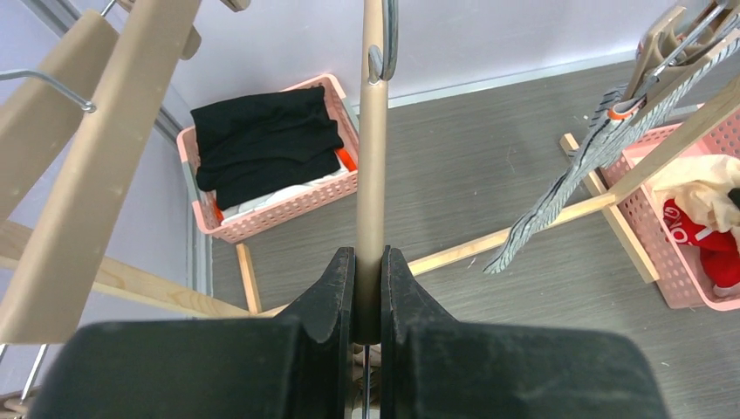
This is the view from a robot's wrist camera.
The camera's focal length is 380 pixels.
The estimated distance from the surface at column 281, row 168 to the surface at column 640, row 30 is twenty-eight inches.
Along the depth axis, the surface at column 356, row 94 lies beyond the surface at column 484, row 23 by four inches.
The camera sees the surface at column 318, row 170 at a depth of twenty-five inches.
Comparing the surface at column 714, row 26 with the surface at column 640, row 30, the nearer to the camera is the surface at column 714, row 26.
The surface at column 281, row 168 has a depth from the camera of twenty-five inches.
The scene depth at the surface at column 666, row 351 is twenty-one inches.
